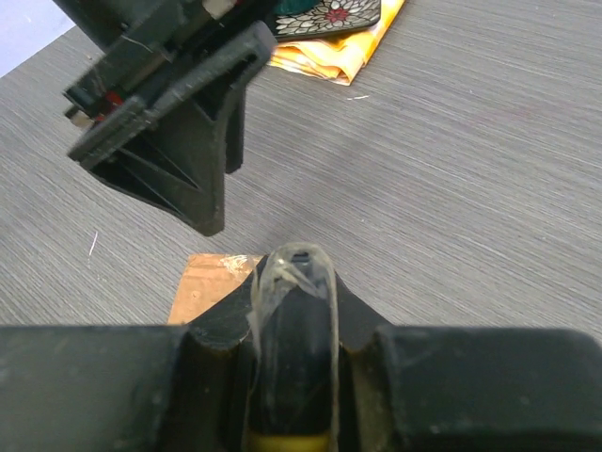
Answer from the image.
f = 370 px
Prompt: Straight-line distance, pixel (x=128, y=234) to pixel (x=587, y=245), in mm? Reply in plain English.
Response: Pixel (x=128, y=234) and pixel (x=587, y=245) sit about 379mm from each other.

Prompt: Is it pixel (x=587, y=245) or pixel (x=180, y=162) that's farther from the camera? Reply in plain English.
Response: Checking pixel (x=587, y=245) against pixel (x=180, y=162), the farther from the camera turns out to be pixel (x=587, y=245).

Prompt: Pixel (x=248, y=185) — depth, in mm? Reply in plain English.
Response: The camera sees pixel (x=248, y=185) at a depth of 343mm.

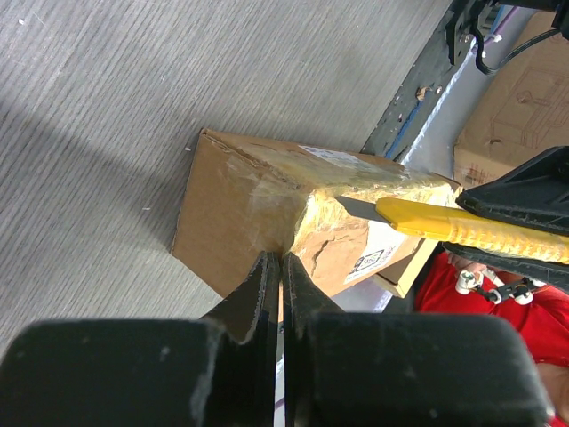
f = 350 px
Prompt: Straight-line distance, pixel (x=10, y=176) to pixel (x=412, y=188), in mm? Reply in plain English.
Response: Pixel (x=10, y=176) and pixel (x=412, y=188) sit about 189mm from each other.

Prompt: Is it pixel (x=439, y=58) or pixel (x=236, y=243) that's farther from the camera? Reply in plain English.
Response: Checking pixel (x=439, y=58) against pixel (x=236, y=243), the farther from the camera turns out to be pixel (x=439, y=58).

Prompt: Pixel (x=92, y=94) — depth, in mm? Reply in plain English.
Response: The camera sees pixel (x=92, y=94) at a depth of 125mm.

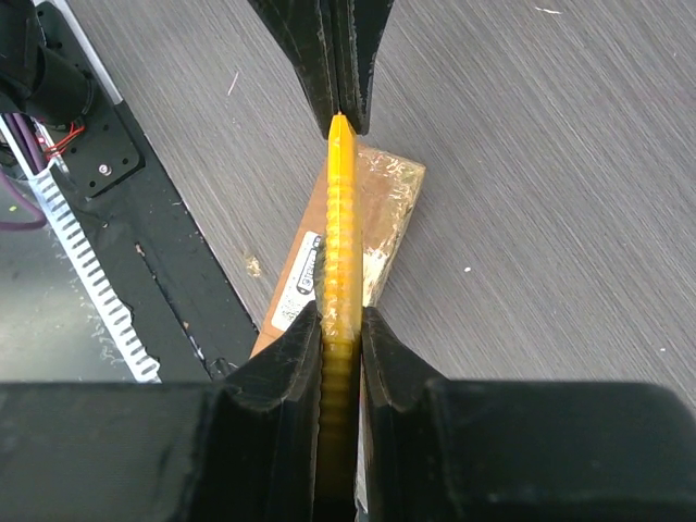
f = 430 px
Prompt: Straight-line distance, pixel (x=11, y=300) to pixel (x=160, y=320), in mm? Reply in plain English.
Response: Pixel (x=11, y=300) and pixel (x=160, y=320) sit about 161mm from each other.

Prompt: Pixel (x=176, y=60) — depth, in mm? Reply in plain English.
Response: The camera sees pixel (x=176, y=60) at a depth of 412mm.

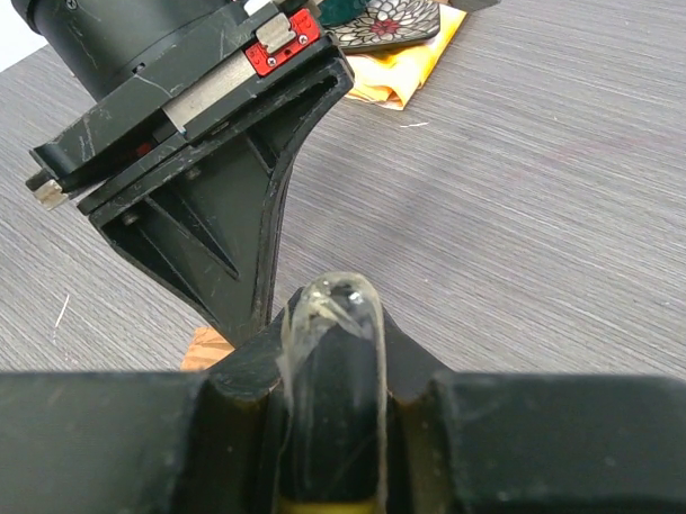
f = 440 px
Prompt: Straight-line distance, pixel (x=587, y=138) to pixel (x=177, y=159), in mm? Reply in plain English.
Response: Pixel (x=587, y=138) and pixel (x=177, y=159) sit about 316mm from each other.

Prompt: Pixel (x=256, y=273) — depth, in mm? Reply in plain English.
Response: The camera sees pixel (x=256, y=273) at a depth of 170mm.

